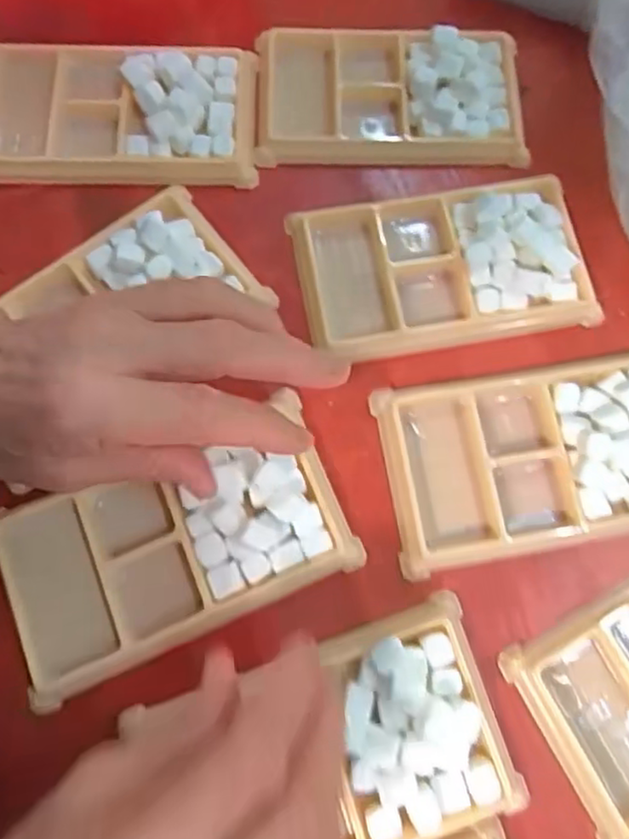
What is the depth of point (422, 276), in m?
0.296
